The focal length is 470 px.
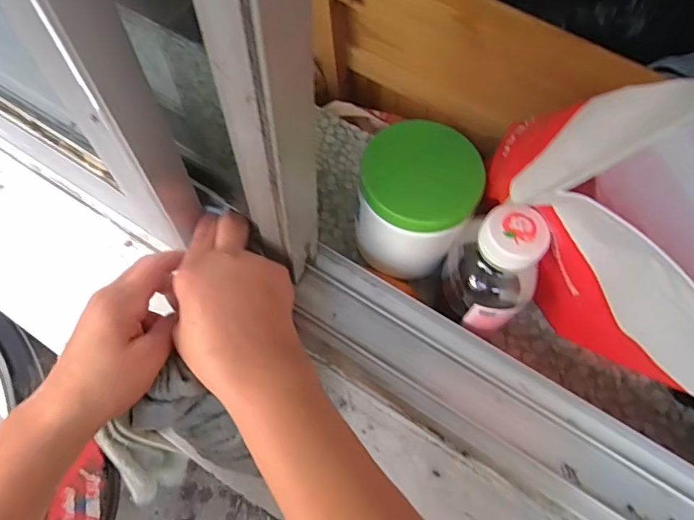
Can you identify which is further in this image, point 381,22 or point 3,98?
point 381,22

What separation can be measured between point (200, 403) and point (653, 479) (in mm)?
308

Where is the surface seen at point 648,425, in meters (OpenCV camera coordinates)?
(0.232, 0.127, 0.367)

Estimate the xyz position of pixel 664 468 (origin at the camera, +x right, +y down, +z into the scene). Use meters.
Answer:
(0.210, 0.138, 0.315)

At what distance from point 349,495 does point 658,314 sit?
174 millimetres

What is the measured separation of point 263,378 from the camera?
0.270 metres

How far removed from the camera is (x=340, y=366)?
348 mm

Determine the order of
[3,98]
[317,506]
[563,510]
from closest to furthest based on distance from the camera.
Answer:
[317,506]
[563,510]
[3,98]

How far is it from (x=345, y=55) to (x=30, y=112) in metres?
0.352

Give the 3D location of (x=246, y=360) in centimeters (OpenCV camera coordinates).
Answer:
(-5.9, 5.8, 27.3)

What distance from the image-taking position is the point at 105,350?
10.77 inches

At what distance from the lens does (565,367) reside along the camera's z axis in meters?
0.387

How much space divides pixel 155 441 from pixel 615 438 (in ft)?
1.063

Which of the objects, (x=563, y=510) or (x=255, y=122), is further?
(x=563, y=510)

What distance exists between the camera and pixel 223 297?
28.3 cm

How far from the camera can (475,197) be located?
0.325m

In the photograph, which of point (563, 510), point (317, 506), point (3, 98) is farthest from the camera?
point (3, 98)

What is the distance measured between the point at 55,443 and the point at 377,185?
24.7 cm

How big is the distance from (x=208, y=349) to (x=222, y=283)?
0.040m

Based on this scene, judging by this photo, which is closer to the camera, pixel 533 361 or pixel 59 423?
pixel 59 423

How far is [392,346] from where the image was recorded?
35.9cm

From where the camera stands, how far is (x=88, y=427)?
0.876ft

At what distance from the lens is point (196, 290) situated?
0.283 meters
